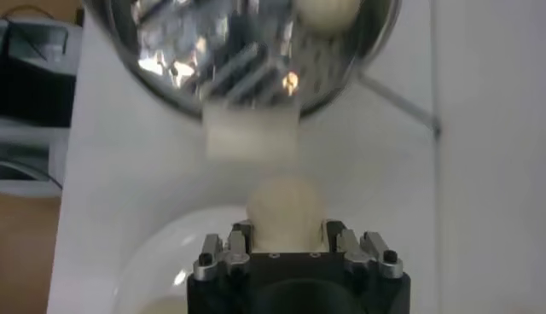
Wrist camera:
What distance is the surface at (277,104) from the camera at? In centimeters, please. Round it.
It's 31 centimeters away.

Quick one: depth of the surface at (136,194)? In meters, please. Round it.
Its depth is about 0.41 meters.

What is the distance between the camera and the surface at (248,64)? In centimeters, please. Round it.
Somewhere near 31 centimeters.

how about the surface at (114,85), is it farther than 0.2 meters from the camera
Yes.

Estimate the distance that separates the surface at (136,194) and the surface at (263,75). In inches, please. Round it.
My estimate is 10 inches.

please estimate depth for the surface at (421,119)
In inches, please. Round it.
About 19 inches from the camera.

